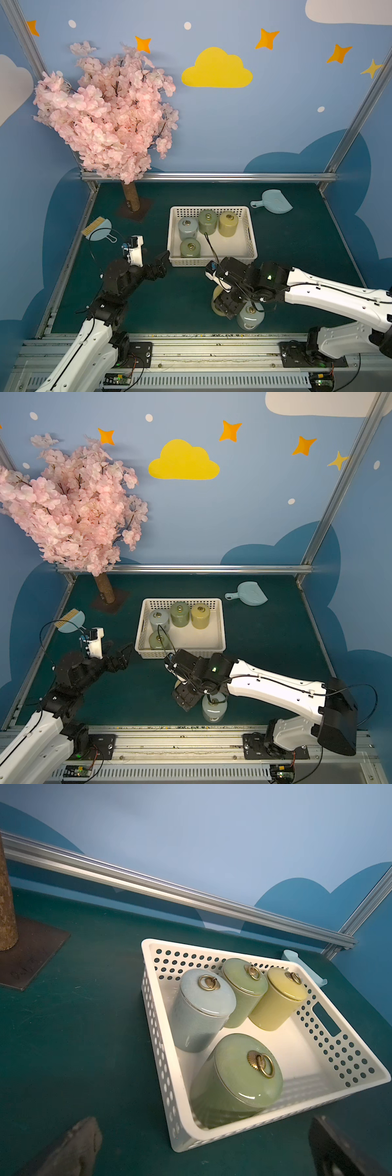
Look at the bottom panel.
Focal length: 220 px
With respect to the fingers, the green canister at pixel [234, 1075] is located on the right.
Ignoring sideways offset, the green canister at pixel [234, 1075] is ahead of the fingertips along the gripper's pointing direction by 3.4 in.
